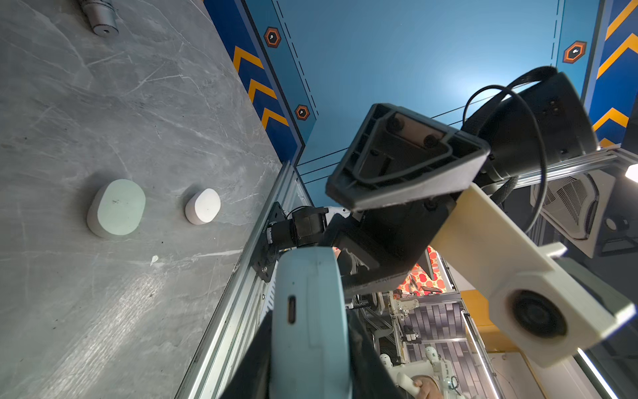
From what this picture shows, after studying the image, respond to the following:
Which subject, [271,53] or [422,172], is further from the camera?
[271,53]

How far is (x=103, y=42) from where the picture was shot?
0.283 metres

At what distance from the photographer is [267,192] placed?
23.02 inches

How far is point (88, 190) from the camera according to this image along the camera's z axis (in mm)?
234

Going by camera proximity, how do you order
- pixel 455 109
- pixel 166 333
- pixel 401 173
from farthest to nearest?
pixel 455 109 → pixel 166 333 → pixel 401 173

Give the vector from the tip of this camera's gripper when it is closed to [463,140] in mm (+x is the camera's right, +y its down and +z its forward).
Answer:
(80, -77, 22)

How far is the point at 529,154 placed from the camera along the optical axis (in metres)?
0.159

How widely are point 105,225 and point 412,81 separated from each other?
27.19 inches

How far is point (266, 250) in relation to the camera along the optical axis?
0.501 m

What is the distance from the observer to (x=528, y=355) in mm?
113

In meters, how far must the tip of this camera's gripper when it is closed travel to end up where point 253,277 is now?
0.391

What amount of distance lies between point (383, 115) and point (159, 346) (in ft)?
1.081

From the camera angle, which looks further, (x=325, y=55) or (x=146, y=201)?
(x=325, y=55)

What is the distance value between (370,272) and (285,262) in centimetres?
8.1

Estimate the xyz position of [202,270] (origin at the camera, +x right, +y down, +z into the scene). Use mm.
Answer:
(-166, 108, 342)

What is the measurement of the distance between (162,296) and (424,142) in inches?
12.79

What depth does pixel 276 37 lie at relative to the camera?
596mm

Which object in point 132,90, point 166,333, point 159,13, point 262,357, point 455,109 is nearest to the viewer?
point 262,357

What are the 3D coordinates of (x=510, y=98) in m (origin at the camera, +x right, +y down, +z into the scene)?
(0.150, -0.068, 0.168)

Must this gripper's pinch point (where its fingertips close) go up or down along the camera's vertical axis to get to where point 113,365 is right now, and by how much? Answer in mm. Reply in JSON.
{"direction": "down", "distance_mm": 106}

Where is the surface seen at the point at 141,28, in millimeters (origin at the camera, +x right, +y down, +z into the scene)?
(-259, -239, 341)

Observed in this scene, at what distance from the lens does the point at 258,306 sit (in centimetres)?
44.3

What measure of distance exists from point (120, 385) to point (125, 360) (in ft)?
0.063

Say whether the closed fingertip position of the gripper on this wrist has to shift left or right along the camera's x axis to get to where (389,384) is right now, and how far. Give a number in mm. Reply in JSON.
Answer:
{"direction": "right", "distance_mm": 22}

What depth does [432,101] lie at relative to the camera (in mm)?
622

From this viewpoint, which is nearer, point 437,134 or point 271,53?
point 437,134

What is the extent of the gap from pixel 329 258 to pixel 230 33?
0.702 meters
